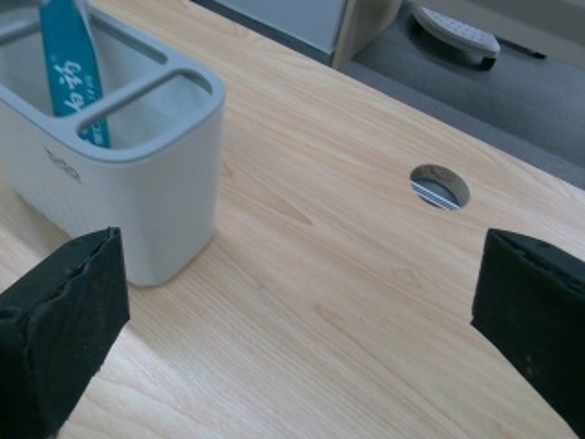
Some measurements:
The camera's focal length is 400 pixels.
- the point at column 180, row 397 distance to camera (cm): 20
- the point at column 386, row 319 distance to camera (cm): 25
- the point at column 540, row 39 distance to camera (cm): 112
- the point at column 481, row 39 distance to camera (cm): 161
